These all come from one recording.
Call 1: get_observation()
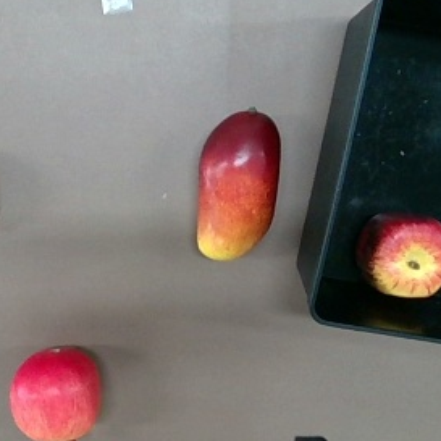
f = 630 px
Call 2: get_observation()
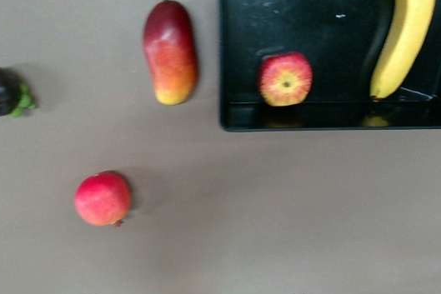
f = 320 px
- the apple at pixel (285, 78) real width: 6 cm
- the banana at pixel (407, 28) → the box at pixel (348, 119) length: 13 cm
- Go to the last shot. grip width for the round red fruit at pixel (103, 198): 8 cm
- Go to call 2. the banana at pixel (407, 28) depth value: 38 cm
